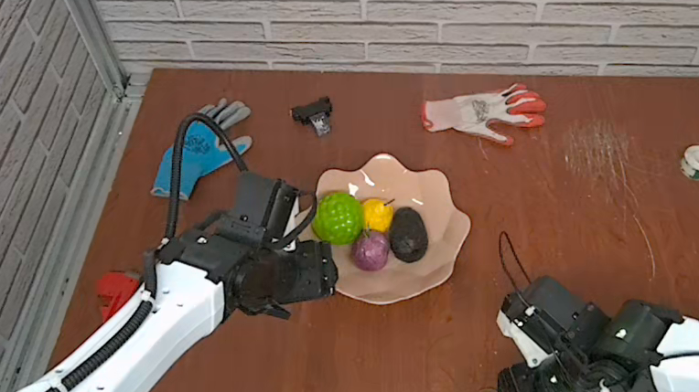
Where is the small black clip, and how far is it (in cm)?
(318, 115), 116.5 cm
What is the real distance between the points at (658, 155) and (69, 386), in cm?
97.0
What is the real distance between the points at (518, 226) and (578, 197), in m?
0.121
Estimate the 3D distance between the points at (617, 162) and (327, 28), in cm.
56.3
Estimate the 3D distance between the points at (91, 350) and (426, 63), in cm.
88.8
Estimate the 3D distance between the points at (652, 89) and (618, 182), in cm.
25.2
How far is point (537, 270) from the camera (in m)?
0.994
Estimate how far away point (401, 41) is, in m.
1.219
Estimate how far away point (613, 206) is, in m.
1.079
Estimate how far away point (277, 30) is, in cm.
119.8
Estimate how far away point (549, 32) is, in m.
1.204
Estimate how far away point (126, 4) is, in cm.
115.2
